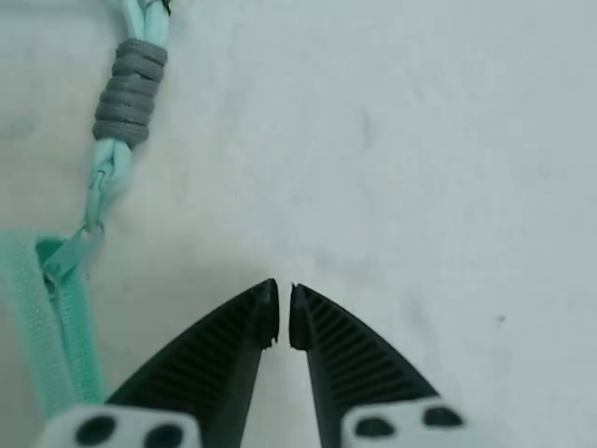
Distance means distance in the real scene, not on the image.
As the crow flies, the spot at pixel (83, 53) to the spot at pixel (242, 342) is 15 cm.
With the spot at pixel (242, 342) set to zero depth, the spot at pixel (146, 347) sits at 7 cm.
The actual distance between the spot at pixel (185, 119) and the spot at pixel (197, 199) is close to 4 cm.
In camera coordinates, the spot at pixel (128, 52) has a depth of 17 cm.
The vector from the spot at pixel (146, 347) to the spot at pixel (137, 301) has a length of 2 cm.
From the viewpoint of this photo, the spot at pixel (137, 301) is 18 cm away.
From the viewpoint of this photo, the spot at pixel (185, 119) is 19 cm away.
